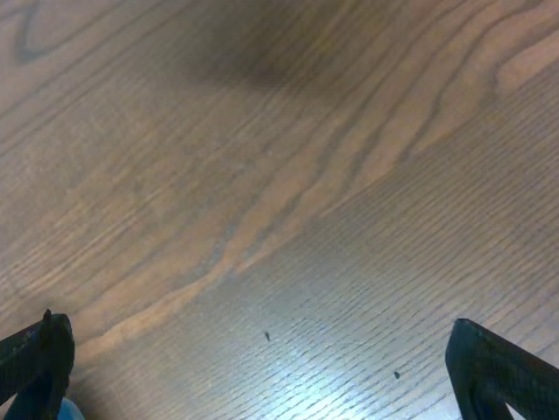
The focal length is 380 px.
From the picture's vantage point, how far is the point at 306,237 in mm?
274

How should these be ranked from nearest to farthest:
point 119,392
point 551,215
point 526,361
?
point 526,361
point 551,215
point 119,392

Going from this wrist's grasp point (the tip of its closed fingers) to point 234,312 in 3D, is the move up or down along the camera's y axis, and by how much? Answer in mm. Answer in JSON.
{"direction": "down", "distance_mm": 42}

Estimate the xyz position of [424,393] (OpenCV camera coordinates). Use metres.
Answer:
(0.099, 0.125, 0.263)

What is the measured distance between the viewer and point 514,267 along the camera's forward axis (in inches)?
10.06

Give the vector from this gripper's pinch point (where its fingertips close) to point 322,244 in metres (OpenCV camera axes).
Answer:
(0.035, -0.010, 0.178)

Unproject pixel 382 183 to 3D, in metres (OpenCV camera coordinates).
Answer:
(0.071, -0.018, 0.267)

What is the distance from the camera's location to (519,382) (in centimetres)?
7.2

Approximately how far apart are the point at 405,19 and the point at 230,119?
14.2 centimetres

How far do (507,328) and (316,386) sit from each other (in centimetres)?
13.4

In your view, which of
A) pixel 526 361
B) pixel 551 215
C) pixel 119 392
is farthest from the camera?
pixel 119 392

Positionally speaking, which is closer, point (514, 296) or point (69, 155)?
point (514, 296)

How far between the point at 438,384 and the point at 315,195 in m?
0.153

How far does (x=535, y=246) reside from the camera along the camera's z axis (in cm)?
25.4

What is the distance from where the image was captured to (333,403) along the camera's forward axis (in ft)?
0.890

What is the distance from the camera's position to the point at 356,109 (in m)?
0.270

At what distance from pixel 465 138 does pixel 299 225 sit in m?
0.126

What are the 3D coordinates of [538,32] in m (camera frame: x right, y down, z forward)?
(0.170, -0.117, 0.254)

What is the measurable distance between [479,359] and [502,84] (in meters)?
0.232

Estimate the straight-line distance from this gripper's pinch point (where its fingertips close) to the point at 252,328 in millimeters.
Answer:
193

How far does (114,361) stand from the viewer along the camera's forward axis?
294 millimetres

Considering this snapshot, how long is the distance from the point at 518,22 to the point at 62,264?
1.246 ft

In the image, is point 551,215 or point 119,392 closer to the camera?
point 551,215

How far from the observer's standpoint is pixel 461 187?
10.23 inches

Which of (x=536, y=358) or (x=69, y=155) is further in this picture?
(x=69, y=155)

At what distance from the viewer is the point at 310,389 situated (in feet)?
0.897

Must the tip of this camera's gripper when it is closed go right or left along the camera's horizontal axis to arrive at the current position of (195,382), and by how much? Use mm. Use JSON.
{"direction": "left", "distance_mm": 60}
